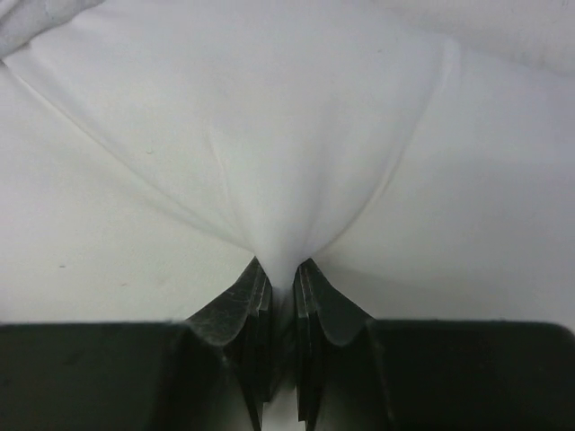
Estimate the camera's range to the spot at x=119, y=133. Report lengths in millimetres. 173 millimetres
Tell me if the spot at x=283, y=150 is nearer to the camera than 70 millimetres. No
Distance, the spot at x=378, y=240 to the spot at x=283, y=150 in millimetres? 58 millimetres
Is the spot at x=220, y=305 nearer than 50 millimetres to the camera or not? No
What's the camera depth reading for the spot at x=287, y=24 in millimetres? 171 millimetres
Range to the spot at x=385, y=45 in millimetres? 171 millimetres
